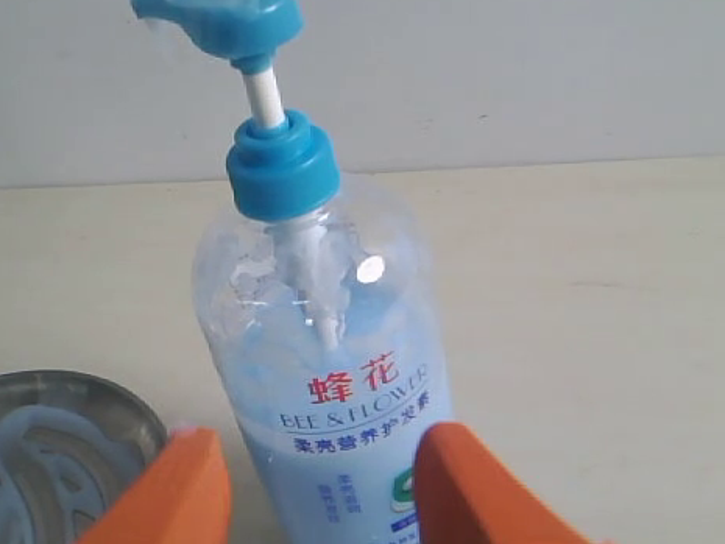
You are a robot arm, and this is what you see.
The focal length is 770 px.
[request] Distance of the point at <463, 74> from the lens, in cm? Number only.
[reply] 54.9
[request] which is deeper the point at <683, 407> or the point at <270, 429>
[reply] point at <683, 407>
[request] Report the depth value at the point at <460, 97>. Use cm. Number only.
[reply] 56.1
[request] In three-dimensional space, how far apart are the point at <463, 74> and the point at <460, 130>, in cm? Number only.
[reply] 4.5
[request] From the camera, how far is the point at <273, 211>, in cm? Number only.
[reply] 23.9
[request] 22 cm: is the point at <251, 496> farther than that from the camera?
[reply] yes
